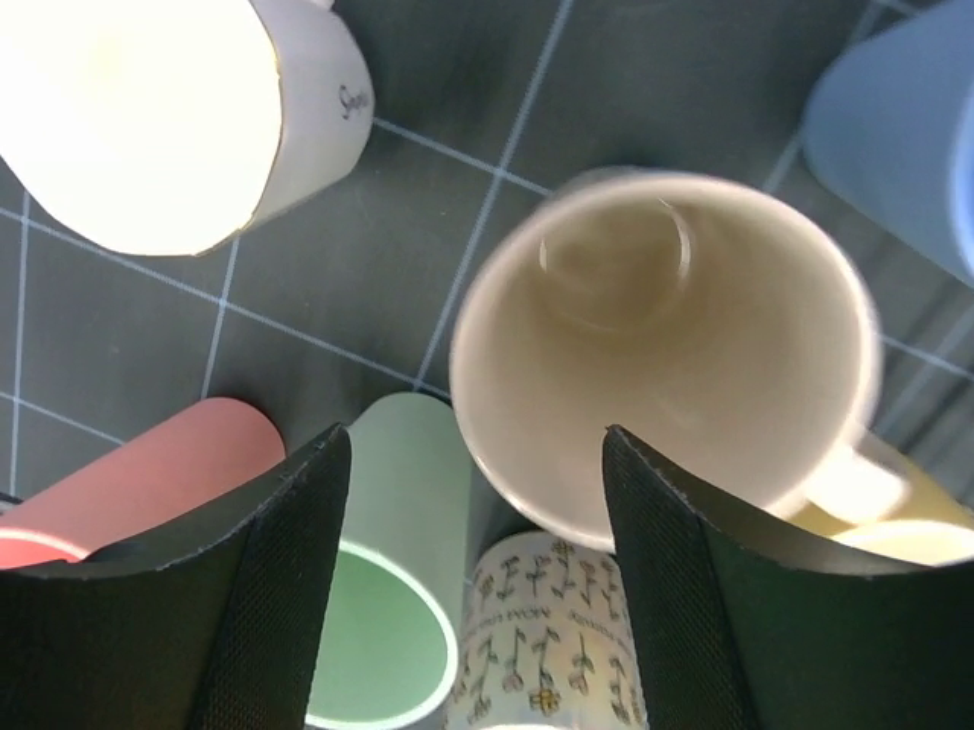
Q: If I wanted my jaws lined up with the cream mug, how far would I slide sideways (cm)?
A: It comes to 8 cm to the right.
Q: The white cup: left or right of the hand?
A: I'd say left.
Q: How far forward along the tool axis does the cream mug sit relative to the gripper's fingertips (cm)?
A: Roughly 8 cm.
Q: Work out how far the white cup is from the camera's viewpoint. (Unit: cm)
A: Its depth is about 15 cm.
